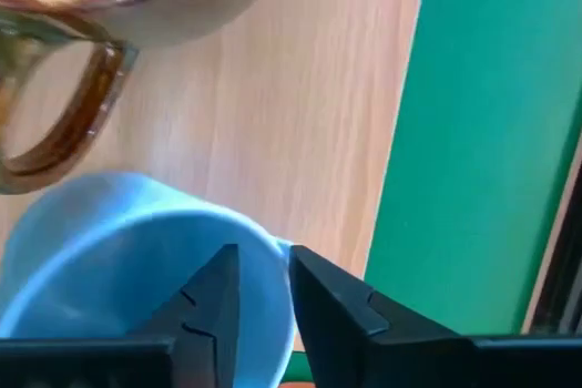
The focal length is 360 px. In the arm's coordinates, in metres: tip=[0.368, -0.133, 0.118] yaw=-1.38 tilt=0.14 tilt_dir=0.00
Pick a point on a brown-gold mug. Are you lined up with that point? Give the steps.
Brown-gold mug: pixel (14, 31)
Going straight down, the gripper lands at: (257, 202)
Error right in the image ≈ -0.055 m
Error up in the image ≈ 0.058 m
Image right, in the arm's axes = (cos(yaw), sin(yaw)) = (cos(-1.38), sin(-1.38)) = (0.190, -0.982)
Image up, in the arm's axes = (-sin(yaw), cos(yaw)) = (0.982, 0.190)
Move = error right · image right + error up · image up = -0.055 · (0.190, -0.982) + 0.058 · (0.982, 0.190) = (0.047, 0.065) m
New position = tip + move = (0.368, -0.133) + (0.047, 0.065) = (0.415, -0.068) m
Distance to move = √(0.047² + 0.065²) = 0.080 m
Lined up (within 0.02 m)? 0.080 ≥ 0.02, so no
